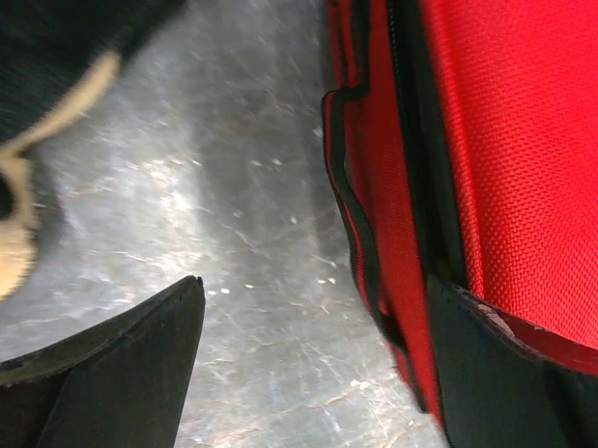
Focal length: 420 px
Is the bag at column 522, row 113 sitting left or right of the fingertips? -> Right
The bag at column 522, row 113: how far in front of the fingers, along the direction the hand points? -> 4 centimetres
